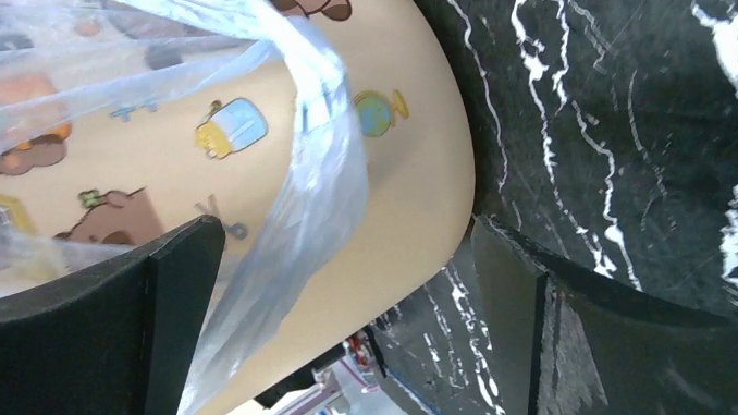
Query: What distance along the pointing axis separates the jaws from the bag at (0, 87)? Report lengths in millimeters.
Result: approximately 27 mm
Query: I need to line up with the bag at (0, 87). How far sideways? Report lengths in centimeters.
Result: 10.2 cm to the left
